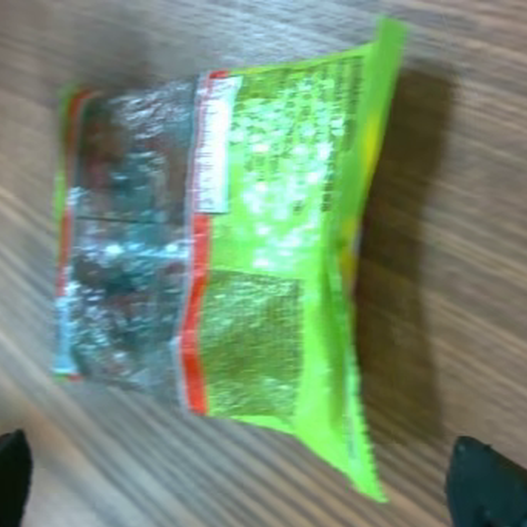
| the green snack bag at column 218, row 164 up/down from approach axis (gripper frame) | 3.4cm up |
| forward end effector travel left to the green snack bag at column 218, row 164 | 10.3cm |
